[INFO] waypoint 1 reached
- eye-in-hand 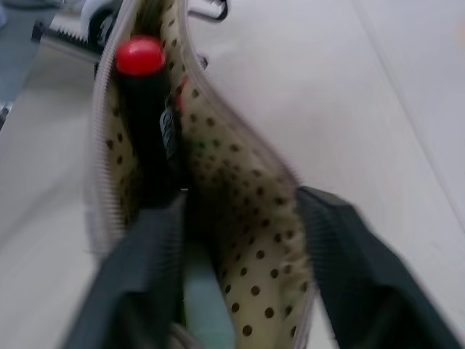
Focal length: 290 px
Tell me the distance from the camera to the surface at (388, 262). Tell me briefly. About 7 cm.
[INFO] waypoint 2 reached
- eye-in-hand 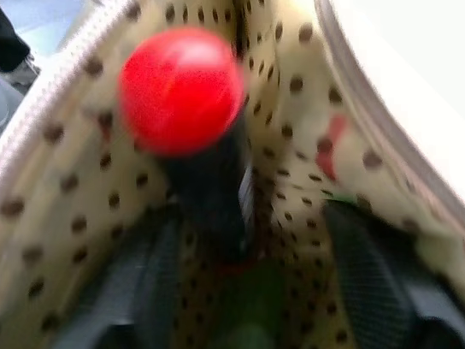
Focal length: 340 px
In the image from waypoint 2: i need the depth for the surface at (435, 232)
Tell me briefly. 6 cm.
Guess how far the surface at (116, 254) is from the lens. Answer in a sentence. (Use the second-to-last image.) The camera is 7 cm from the surface at (116, 254).
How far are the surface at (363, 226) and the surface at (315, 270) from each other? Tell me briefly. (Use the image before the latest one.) ~2 cm
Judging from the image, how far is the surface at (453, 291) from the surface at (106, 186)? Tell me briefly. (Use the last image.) Best guess: 7 cm.
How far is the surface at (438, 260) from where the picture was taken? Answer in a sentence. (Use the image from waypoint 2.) It's about 6 cm away.
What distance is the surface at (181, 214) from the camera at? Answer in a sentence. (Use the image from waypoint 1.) It's 9 cm away.
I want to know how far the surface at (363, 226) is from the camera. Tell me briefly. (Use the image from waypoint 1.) Estimated at 7 cm.
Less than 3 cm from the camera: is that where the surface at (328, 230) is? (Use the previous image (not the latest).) Nope.
